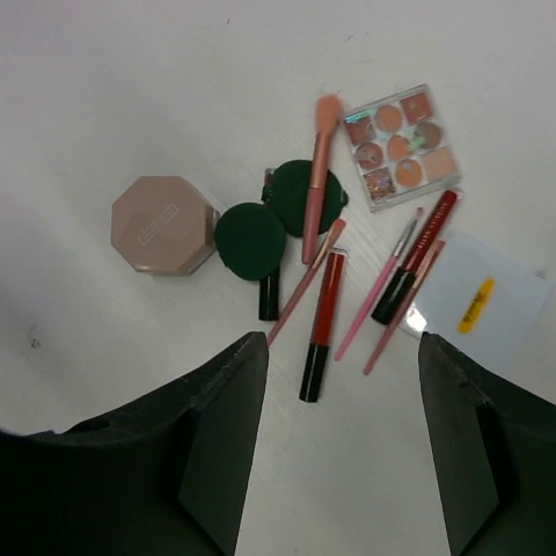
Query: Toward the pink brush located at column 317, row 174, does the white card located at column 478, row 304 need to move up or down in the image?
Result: up
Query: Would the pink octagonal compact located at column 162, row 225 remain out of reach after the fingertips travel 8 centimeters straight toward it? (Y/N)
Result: Y
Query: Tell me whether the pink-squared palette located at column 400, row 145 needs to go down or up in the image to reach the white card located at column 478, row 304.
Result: down
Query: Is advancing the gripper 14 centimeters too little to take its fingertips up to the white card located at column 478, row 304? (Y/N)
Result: N
